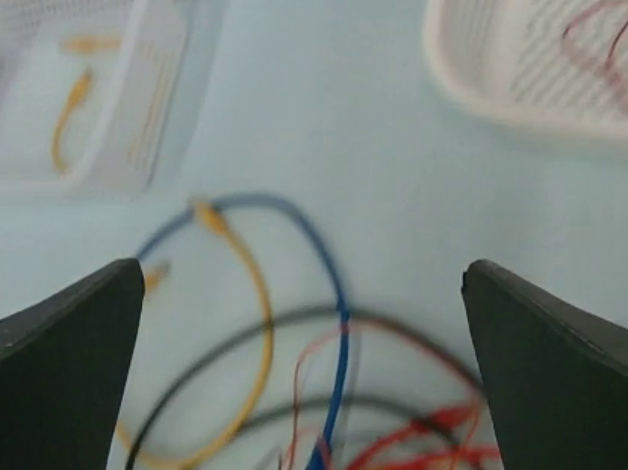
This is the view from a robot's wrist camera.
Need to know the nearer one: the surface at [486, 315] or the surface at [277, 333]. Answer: The surface at [486, 315].
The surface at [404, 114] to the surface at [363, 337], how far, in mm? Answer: 177mm.
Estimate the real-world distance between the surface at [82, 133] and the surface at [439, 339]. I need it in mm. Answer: 438mm.
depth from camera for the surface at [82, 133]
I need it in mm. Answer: 623mm.
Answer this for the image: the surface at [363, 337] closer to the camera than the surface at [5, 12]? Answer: Yes.
